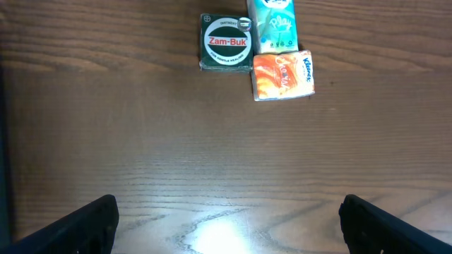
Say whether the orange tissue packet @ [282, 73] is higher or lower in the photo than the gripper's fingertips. higher
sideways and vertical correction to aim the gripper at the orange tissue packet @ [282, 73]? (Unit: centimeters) 6.5 cm right, 1.0 cm up
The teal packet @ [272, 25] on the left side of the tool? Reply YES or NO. NO
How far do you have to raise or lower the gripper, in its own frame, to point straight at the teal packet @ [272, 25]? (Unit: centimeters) 6.3 cm up
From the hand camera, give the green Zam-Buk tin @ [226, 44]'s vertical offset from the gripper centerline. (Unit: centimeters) 4.2 cm up
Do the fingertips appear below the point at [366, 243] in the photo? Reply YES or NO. NO
